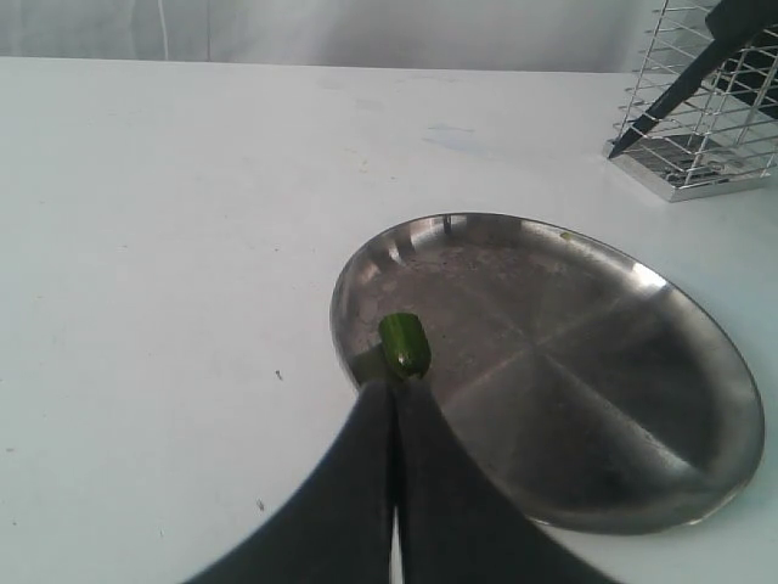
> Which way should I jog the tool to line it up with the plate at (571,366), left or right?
right
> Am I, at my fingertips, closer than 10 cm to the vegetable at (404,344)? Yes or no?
no
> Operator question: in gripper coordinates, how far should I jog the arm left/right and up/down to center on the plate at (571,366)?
11.0 cm right / 11.3 cm down
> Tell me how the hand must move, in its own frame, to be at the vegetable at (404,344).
0.7 cm right / 8.4 cm down / 19.2 cm forward
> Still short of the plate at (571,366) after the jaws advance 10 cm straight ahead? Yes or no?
yes
